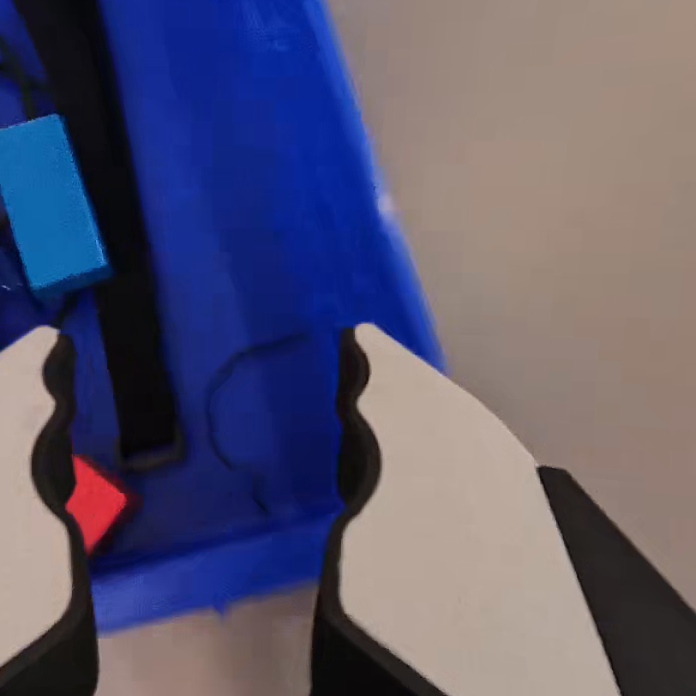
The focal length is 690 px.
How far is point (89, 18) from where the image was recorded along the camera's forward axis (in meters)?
0.266

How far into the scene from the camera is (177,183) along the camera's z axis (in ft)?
0.877

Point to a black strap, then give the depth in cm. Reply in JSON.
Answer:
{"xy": [96, 185], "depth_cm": 25.2}

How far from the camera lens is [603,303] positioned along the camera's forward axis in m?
0.277

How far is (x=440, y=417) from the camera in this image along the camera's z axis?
0.105m

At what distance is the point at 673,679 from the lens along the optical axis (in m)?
0.071

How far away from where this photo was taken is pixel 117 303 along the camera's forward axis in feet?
0.813

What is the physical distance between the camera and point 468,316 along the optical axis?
0.890 ft

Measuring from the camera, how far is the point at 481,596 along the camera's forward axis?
0.077 m

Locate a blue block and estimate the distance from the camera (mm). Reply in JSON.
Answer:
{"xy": [45, 208], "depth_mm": 231}
